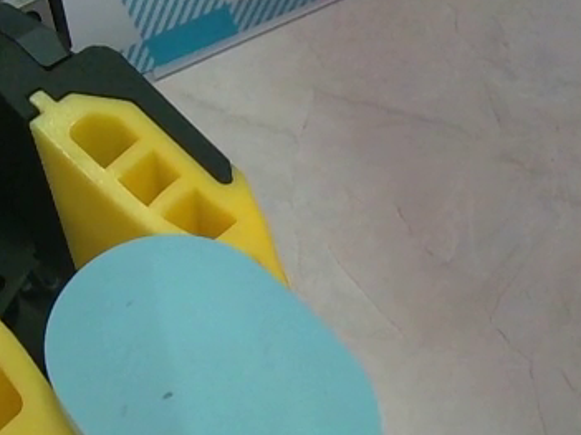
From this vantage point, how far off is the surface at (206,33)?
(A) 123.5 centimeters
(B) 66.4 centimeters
(B)
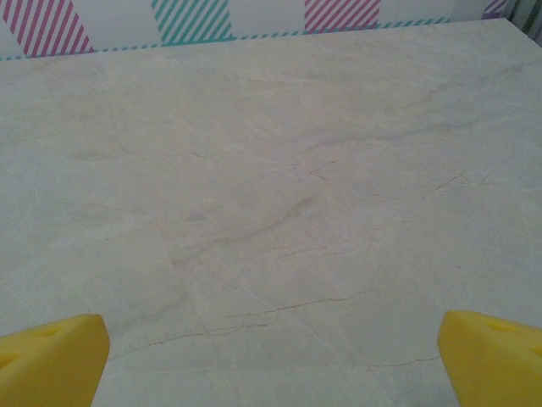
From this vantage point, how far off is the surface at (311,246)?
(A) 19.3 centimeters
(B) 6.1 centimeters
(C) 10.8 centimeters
(A)
